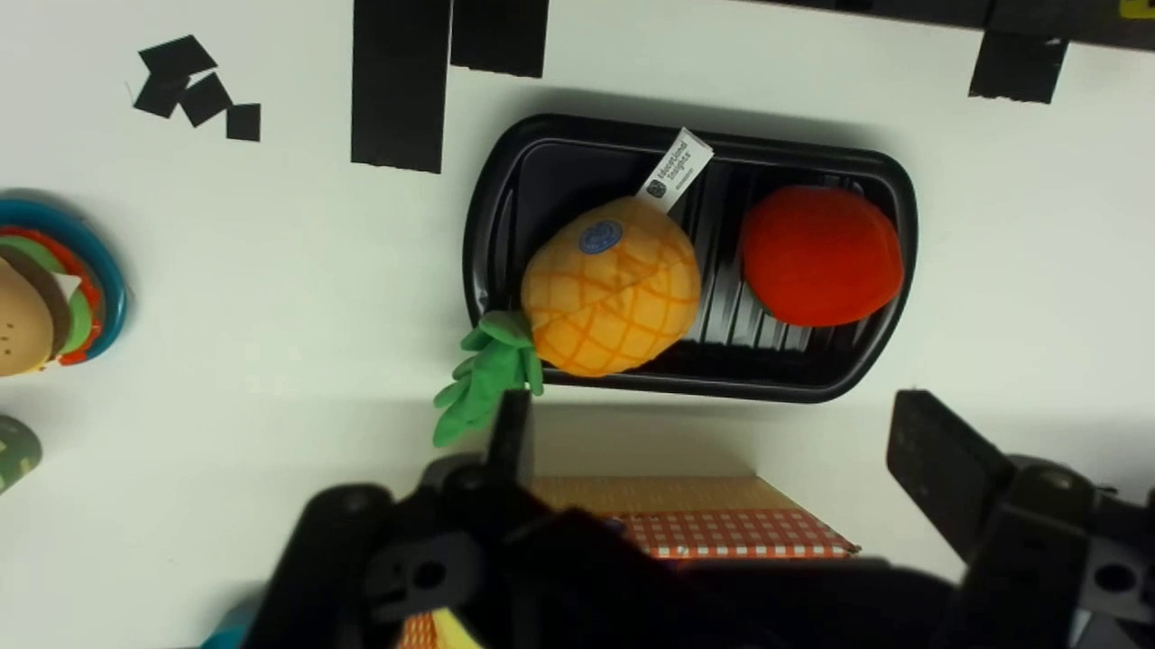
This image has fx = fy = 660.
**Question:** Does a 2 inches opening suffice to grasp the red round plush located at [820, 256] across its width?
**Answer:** No

